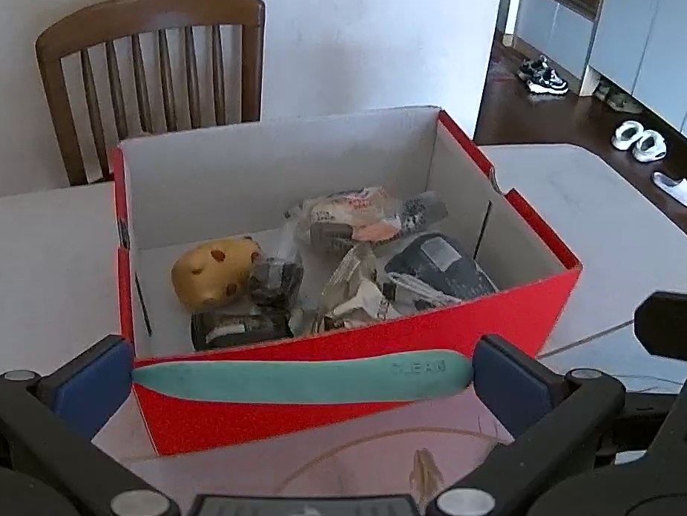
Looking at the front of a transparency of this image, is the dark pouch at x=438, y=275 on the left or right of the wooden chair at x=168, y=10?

Right

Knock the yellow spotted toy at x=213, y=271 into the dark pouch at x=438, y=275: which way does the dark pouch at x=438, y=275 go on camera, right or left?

Right

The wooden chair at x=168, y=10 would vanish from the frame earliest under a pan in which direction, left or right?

Right

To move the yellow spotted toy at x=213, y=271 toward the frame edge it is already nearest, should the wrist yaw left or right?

Right

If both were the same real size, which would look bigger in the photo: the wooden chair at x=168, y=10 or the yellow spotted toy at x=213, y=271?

The yellow spotted toy

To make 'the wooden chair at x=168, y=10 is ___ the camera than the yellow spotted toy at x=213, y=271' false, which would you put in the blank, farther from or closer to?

Closer to

